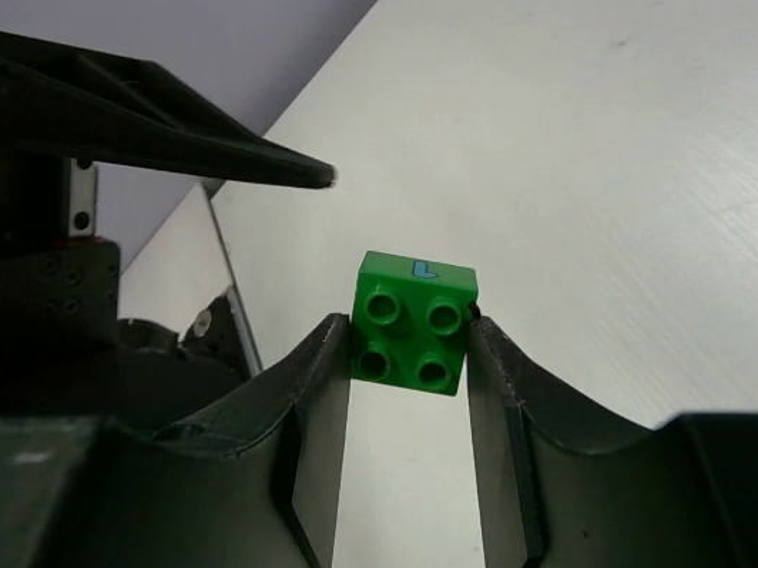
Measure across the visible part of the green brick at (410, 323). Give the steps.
Actual size ≈ 3.5 cm
Edge pixels: (399, 386), (422, 259)
Size in pixels = √((422 - 399)² + (386 - 259)²) = 129 px
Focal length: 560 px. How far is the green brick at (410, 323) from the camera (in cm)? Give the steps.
Depth = focal length · actual size / size in pixels = 560 · 3.5 / 129 = 15.2 cm
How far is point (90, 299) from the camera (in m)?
0.182
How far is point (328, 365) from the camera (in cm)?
10.9
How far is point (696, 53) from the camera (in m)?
0.367
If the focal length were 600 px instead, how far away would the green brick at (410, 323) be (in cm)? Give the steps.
Depth = focal length · actual size / size in pixels = 600 · 3.5 / 129 = 16.3 cm
